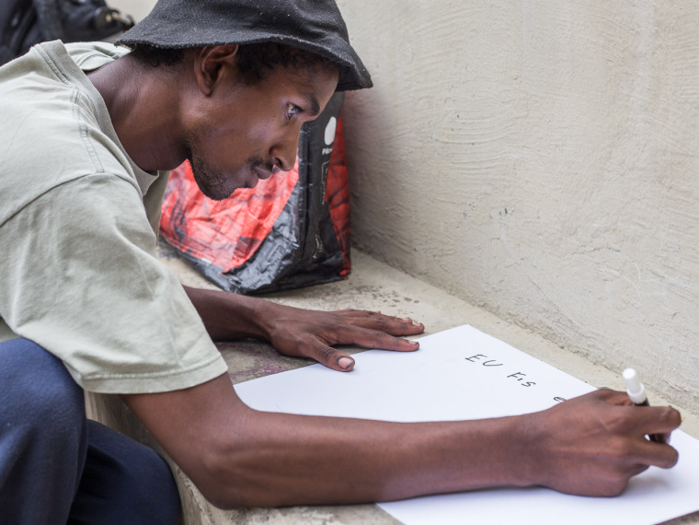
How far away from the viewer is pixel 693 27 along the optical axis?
93 centimetres

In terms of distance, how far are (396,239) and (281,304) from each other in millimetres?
355

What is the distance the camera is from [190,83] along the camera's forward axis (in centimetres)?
109

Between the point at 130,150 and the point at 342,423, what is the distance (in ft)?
1.95

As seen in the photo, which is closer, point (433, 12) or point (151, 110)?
point (151, 110)

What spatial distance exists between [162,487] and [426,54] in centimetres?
98

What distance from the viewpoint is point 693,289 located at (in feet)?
3.32

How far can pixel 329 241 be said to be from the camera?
5.60ft

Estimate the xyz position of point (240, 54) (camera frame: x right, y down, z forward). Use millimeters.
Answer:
(-159, -303, 1048)

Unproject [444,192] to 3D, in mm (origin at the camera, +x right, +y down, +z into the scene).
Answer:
(201, -149, 1512)

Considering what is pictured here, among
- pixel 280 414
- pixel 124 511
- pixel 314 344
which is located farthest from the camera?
pixel 314 344

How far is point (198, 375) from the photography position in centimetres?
81

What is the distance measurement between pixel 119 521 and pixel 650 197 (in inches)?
35.8

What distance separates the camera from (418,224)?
163 centimetres

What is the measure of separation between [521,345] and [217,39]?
741 mm

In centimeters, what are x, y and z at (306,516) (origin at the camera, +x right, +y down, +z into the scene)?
(-5, 31, 87)

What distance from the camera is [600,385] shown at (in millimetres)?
1144

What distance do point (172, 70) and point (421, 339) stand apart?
63 centimetres

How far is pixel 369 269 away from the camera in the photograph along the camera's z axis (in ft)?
5.78

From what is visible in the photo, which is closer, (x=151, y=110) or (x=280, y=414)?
(x=280, y=414)

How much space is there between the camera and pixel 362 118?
1.76 metres

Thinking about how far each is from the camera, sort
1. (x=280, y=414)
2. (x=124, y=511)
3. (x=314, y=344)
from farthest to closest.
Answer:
1. (x=314, y=344)
2. (x=124, y=511)
3. (x=280, y=414)

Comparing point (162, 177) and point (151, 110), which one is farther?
point (162, 177)
